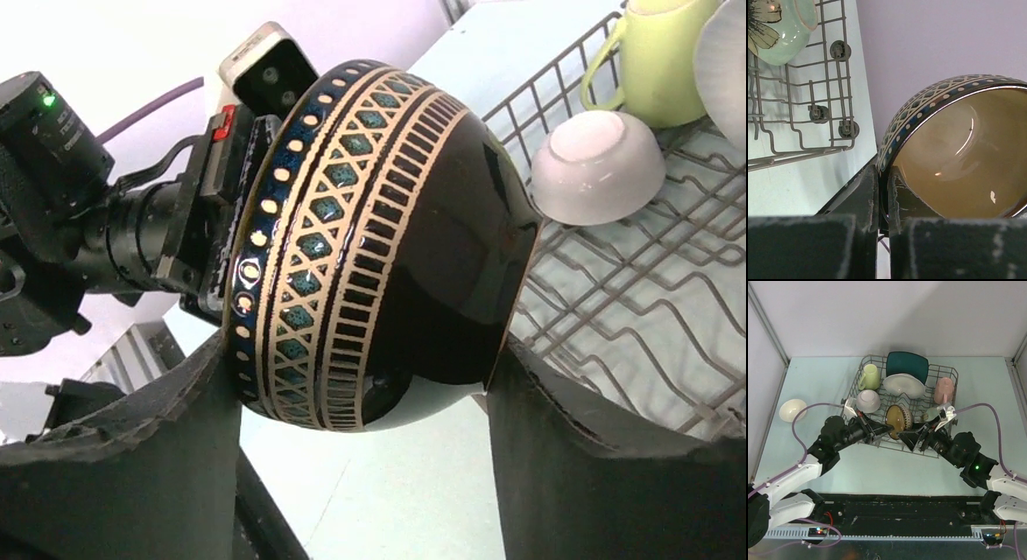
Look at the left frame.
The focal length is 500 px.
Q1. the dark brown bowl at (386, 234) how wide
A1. approximately 0.068 m

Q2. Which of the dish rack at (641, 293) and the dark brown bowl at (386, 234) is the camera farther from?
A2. the dish rack

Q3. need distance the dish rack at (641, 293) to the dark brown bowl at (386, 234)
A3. approximately 0.339 m

